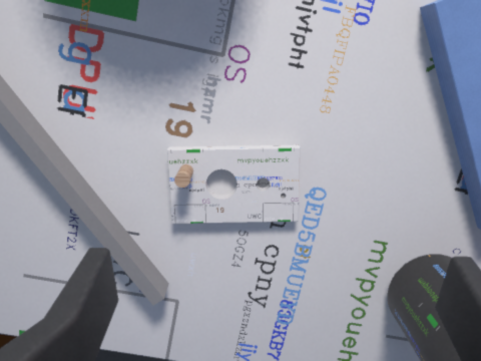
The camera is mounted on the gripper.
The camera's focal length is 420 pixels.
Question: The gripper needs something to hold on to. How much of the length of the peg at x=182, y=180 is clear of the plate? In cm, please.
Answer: roughly 2.4 cm

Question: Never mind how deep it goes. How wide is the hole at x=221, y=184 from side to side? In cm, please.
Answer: roughly 2.2 cm

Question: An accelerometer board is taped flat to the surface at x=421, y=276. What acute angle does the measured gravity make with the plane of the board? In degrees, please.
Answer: roughly 0 deg

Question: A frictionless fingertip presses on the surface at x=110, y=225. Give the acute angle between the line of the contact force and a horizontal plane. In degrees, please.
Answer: roughly 1 deg

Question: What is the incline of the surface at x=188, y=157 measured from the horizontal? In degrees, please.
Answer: roughly 0 deg

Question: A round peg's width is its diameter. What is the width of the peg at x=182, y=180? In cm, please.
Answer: roughly 1.0 cm

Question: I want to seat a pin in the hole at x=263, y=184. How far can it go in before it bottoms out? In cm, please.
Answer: roughly 0.8 cm

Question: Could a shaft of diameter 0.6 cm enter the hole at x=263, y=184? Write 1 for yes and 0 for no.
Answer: 1

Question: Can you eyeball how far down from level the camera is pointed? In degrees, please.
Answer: roughly 74 deg

